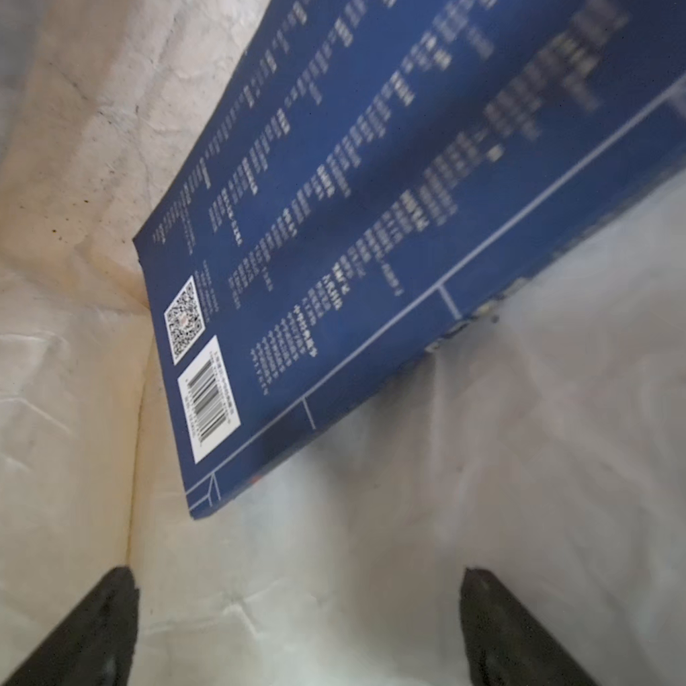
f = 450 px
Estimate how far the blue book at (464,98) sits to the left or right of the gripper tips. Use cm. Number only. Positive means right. 3.5
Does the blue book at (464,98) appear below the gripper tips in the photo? no
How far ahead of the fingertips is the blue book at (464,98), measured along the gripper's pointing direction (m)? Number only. 0.050
